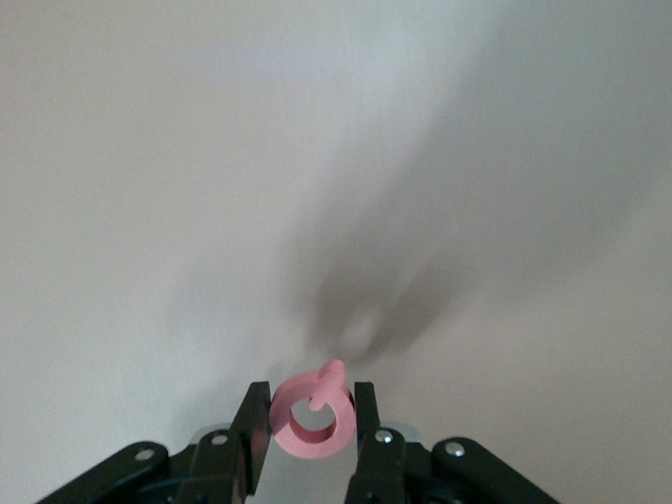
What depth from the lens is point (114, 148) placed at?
184 mm

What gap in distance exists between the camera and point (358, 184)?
0.18m

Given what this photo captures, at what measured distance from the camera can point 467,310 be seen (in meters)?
0.19

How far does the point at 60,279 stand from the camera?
0.640 feet

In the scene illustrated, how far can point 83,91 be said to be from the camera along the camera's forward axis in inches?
7.11

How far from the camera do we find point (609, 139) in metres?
0.18

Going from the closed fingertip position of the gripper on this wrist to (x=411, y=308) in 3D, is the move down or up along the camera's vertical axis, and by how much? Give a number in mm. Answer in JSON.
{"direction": "up", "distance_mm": 34}

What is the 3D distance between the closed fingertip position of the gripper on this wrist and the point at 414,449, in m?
0.06

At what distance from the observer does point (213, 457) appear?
0.11 metres

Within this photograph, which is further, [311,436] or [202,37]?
[202,37]

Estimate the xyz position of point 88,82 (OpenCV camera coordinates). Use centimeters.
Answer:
(-11.2, -7.7, 18.0)

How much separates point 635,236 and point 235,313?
0.19 meters

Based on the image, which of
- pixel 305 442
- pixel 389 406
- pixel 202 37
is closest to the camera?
pixel 305 442

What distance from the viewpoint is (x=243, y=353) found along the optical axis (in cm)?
19.9

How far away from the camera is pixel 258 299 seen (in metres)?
0.19

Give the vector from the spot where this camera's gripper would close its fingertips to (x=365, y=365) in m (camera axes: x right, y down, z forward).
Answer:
(0.024, -0.005, 0.034)

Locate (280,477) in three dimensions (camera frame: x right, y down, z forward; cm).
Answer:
(-3.0, 11.6, 20.9)

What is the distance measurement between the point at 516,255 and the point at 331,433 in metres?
0.11

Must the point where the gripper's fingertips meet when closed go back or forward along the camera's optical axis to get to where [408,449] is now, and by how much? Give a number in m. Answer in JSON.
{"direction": "back", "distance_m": 0.047}

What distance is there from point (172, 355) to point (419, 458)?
0.14 m

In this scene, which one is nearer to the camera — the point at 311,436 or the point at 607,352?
the point at 311,436

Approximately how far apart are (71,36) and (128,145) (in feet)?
0.17

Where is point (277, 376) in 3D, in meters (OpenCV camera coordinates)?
(-0.030, 0.060, 0.200)

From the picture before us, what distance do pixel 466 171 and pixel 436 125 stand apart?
0.03m

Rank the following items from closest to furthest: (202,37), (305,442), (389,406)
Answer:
(305,442) → (202,37) → (389,406)

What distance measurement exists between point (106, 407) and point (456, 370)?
0.18 m
